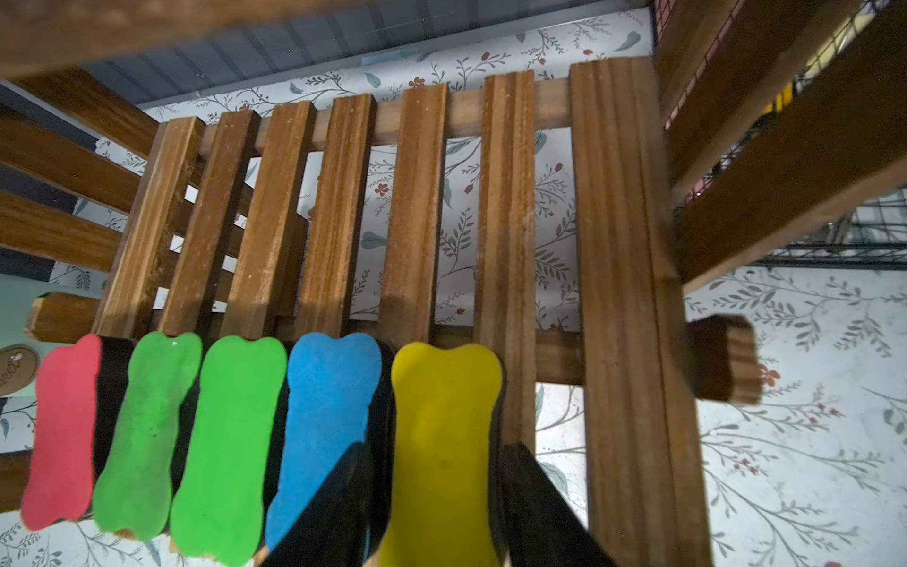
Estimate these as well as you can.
How far is it, along the gripper's heading, from the fingertips to the red eraser in centimetres?
Roughly 1.8 centimeters ahead of the tips.
How far to the side of the end effector does the red eraser lie in centimetres?
15.6 centimeters left.
